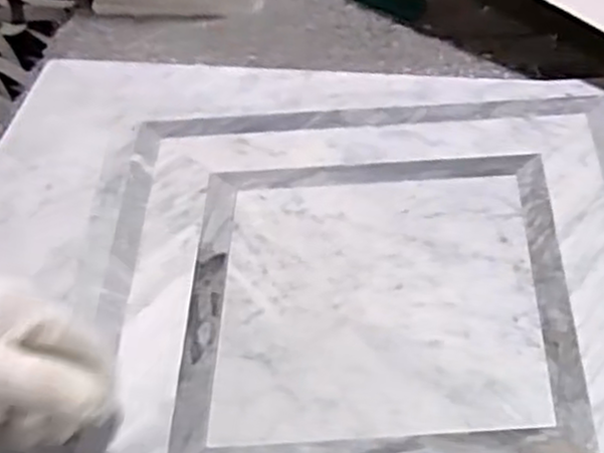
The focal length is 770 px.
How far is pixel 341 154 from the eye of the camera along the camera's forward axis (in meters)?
0.591

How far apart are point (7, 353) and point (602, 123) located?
0.429m

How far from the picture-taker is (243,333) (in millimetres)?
488

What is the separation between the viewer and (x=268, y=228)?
54.5cm

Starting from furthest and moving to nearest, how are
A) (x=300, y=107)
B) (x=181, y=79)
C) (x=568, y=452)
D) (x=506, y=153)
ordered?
(x=181, y=79) → (x=300, y=107) → (x=506, y=153) → (x=568, y=452)

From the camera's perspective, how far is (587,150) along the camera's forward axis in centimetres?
55.5

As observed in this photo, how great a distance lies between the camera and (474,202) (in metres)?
0.533

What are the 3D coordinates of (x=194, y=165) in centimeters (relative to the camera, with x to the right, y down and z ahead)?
(-7.6, -4.3, 60.3)

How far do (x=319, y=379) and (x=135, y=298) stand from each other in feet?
0.448

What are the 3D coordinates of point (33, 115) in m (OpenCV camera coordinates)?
(-0.211, -0.085, 0.685)

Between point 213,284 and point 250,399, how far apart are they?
0.095m

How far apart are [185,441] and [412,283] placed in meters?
0.170

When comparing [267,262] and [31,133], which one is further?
[31,133]

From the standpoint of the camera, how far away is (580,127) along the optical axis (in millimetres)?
572

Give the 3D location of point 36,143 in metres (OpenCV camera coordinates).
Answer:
(-0.201, -0.061, 0.657)

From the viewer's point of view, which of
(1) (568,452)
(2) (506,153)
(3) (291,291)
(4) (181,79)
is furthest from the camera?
(4) (181,79)

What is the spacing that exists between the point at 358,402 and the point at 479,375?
7.4 cm

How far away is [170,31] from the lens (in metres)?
0.755

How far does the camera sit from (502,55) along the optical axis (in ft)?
2.176

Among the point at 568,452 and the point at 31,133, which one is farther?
the point at 31,133

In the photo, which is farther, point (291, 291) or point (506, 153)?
point (506, 153)

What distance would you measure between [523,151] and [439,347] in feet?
0.607

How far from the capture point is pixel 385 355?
463 millimetres
